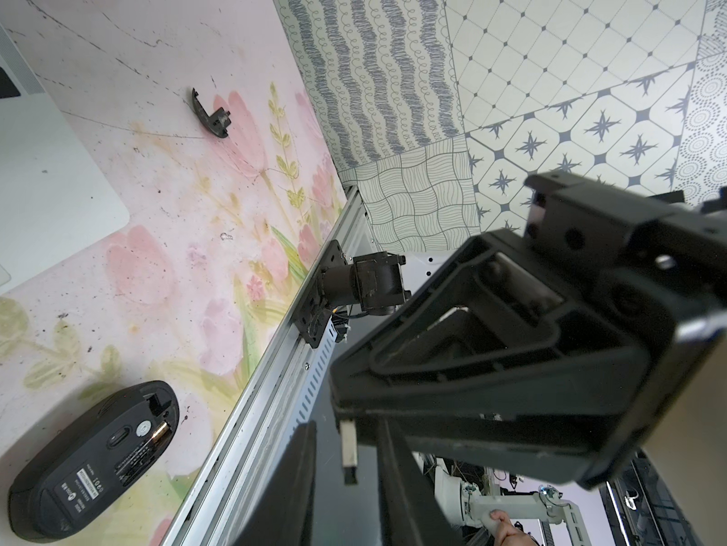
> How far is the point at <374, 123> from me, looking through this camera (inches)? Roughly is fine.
Maybe 26 in.
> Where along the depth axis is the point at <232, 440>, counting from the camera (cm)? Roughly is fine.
The depth is 32 cm.
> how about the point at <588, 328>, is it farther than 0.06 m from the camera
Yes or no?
yes
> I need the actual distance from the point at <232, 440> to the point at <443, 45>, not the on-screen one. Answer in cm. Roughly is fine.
About 66 cm, straight-line.
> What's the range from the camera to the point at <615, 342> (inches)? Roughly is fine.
It's roughly 3 in from the lens.
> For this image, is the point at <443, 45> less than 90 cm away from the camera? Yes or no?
yes
